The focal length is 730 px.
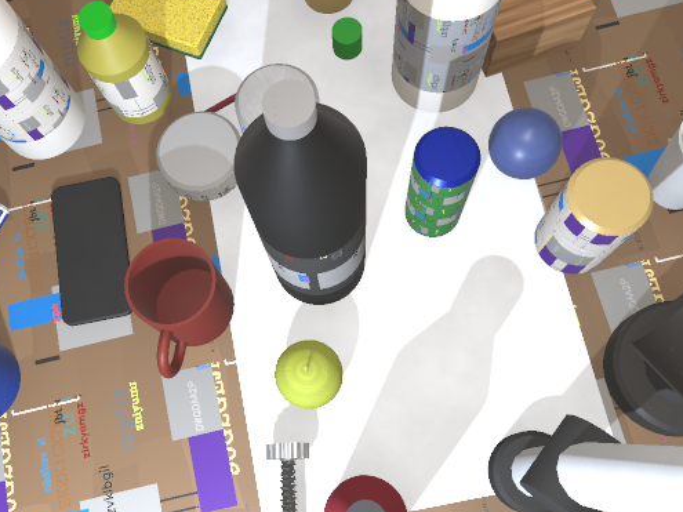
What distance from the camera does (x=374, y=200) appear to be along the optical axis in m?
0.718

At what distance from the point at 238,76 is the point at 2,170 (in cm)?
26.4

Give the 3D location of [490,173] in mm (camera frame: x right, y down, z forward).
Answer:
(145, -81, 723)

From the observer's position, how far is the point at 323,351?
628 mm

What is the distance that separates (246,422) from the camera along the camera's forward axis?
2.163 feet

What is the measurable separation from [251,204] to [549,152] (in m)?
0.321

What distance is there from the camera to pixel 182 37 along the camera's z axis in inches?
29.41

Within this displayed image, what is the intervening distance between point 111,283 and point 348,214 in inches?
12.23

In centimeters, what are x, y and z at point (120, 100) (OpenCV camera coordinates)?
(-21.5, -15.2, 70.1)

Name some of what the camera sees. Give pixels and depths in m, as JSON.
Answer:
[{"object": "cylinder", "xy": [347, 37], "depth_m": 0.737}, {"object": "can", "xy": [594, 214], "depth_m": 0.579}]

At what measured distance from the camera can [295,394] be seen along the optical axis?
618 millimetres

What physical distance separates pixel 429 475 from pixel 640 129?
394mm

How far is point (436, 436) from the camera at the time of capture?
65.2 cm

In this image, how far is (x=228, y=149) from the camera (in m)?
0.700

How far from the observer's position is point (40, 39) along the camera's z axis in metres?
0.783
